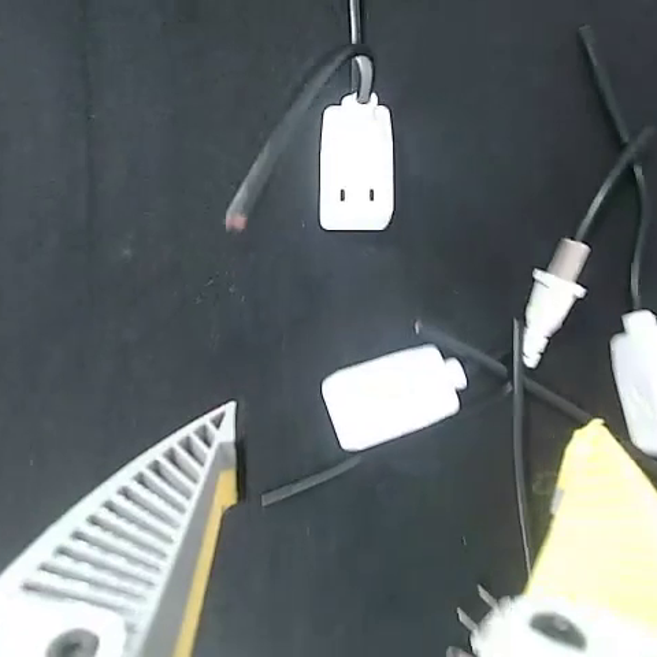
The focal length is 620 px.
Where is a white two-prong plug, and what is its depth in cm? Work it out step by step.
Pixel: (356, 151)
Edge pixels: (356, 100), (356, 230)
Apparent span = 230 - 100 = 130 px
Real span ≈ 5.1 cm
Depth = focal length × real span / apparent span = 620 × 5.1 / 130 = 24.3 cm
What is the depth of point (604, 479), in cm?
10.4
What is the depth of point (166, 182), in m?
0.266
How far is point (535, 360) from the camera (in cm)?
25.7
